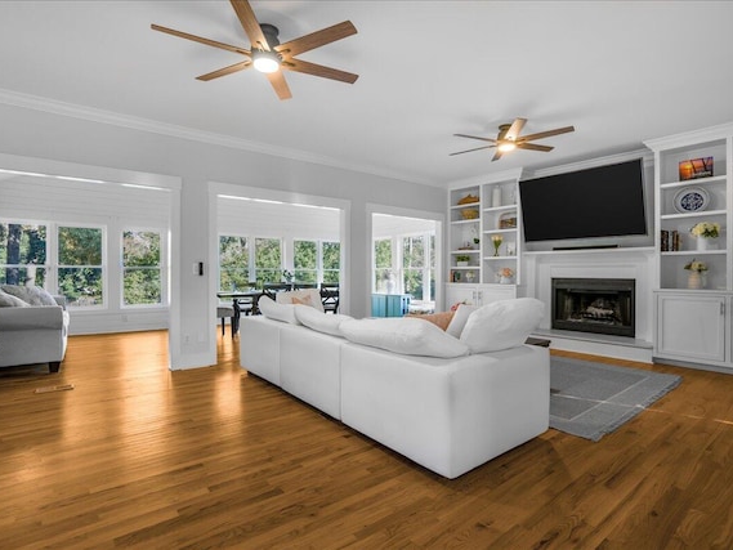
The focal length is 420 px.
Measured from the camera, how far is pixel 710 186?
497 centimetres

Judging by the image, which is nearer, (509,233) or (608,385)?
(608,385)

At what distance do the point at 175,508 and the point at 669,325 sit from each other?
5.27 meters

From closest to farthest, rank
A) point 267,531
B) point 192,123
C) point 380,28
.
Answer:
point 267,531 < point 380,28 < point 192,123

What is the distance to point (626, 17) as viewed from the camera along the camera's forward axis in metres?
2.62

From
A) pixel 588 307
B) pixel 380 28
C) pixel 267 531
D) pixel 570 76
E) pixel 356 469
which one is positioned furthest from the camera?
pixel 588 307

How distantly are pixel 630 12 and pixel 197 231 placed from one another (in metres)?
4.34

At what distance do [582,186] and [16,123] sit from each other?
647 centimetres

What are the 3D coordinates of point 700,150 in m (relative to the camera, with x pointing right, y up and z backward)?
(4.00, 1.50, -5.06)

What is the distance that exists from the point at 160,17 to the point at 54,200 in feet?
19.4

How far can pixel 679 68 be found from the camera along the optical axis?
10.7ft

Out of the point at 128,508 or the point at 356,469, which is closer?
the point at 128,508

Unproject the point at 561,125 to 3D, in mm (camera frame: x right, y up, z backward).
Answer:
(2108, 1620, -4565)

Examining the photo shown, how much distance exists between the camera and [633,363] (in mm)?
4985

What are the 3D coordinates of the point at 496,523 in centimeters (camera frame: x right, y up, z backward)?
(58, -110, -187)

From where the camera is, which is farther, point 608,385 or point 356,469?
point 608,385

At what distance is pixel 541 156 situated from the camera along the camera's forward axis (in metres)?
5.78

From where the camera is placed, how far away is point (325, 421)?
3.06m

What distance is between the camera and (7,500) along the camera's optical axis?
6.66 feet

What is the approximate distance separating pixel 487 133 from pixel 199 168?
10.9 ft

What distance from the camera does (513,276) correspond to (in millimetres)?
6750

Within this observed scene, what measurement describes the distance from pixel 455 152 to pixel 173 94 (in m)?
3.42

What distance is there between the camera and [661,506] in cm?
201
